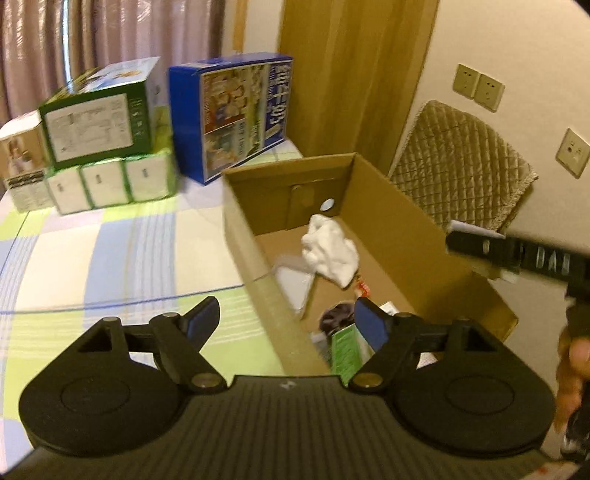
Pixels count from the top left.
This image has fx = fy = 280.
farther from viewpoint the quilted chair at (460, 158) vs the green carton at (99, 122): the quilted chair
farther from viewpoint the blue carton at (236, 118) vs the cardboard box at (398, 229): the blue carton
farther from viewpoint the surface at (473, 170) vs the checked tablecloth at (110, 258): the surface at (473, 170)
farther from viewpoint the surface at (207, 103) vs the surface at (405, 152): the surface at (405, 152)
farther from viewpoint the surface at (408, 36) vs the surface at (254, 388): the surface at (408, 36)
